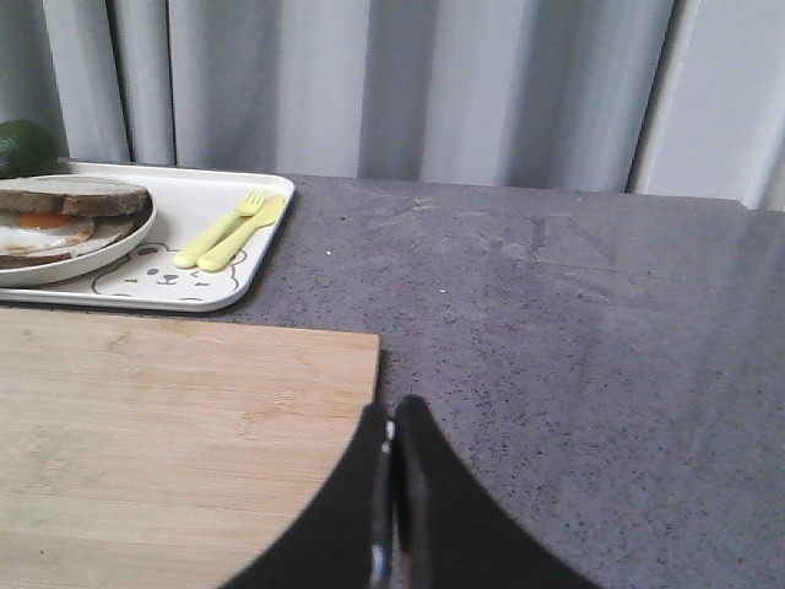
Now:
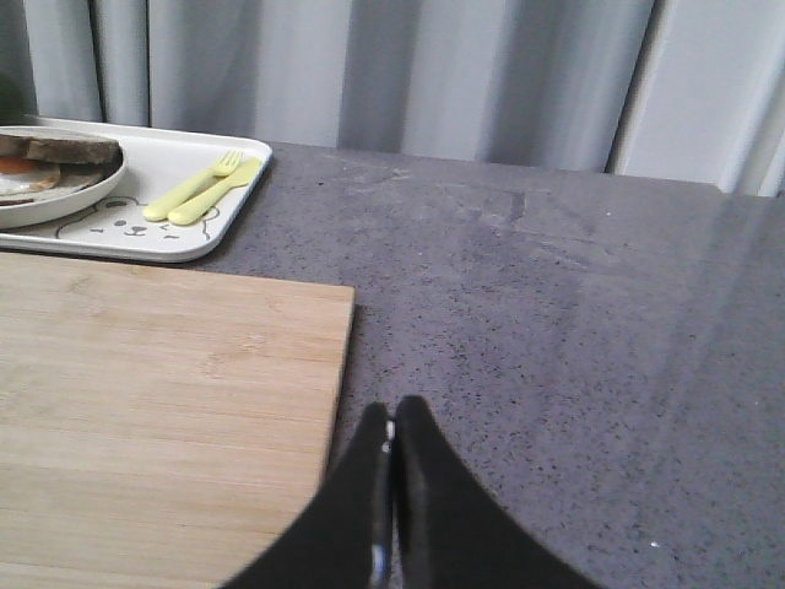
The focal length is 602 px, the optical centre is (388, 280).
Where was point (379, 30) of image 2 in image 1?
[396, 61]
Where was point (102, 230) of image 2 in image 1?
[136, 280]
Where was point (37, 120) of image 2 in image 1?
[69, 166]
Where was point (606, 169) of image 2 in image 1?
[627, 189]
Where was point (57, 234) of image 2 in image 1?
[93, 287]
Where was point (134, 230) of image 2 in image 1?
[166, 278]
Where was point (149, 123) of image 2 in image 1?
[175, 160]
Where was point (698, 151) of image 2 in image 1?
[721, 168]
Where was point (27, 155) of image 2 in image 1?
[62, 211]
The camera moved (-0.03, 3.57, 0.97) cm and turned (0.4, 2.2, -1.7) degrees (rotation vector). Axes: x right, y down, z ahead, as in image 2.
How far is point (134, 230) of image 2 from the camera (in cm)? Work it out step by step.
Same point in image 1: (166, 278)
Lens distortion: small
Without the rotation = (166, 278) rotated by (-0.4, -2.2, 1.7) degrees = (139, 275)
Parallax in y = 275 − 230 = 45 px
Pixels from centre = 275 − 280 = -5 px
Depth = (focal length × move down − pixels from centre × move ahead) / parallax = (602 × 3.57 − (-5) × 0.97) / 45 = (2149.14 − (-4.85)) / 45 = 2153.99 / 45 = 47.9 cm
